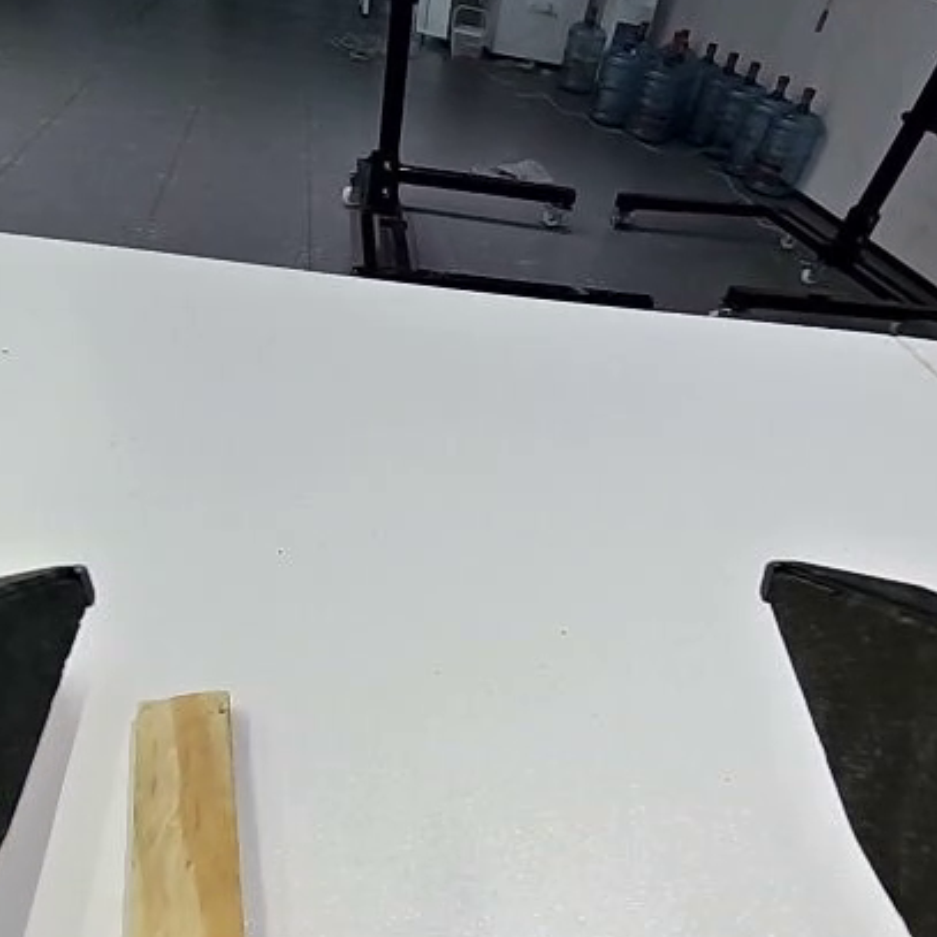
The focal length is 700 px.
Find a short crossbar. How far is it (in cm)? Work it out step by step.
Pixel: (185, 882)
Edges: (127, 878), (240, 878)
Size in the image = 240 - 127 = 113 px
Physical size ~ 2.5 cm
Depth = focal length * physical size / size in the image = 700 * 2.5 / 113 = 15.5 cm
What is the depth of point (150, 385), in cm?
32.1
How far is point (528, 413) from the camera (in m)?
0.352
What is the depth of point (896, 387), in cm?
43.5
